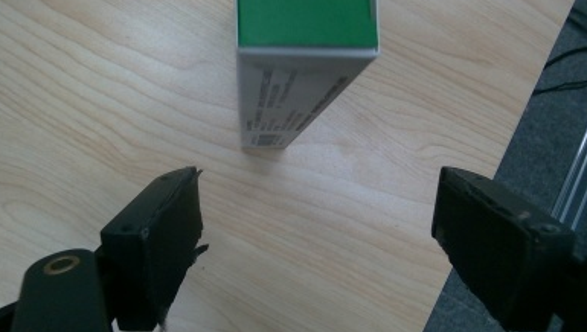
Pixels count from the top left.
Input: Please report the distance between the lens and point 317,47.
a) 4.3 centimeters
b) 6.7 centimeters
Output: b
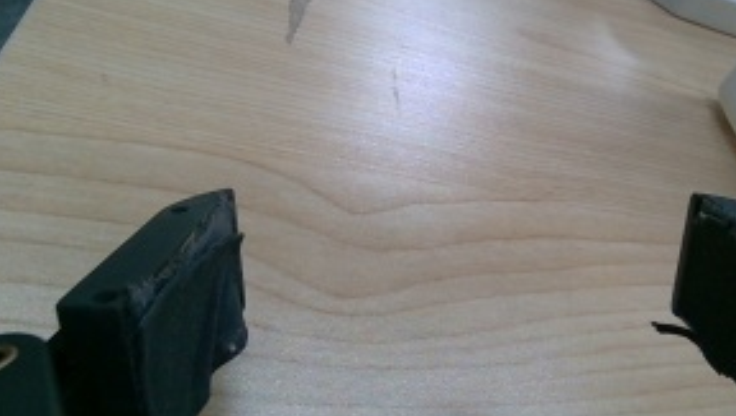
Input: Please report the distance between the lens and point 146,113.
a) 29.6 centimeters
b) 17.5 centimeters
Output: b
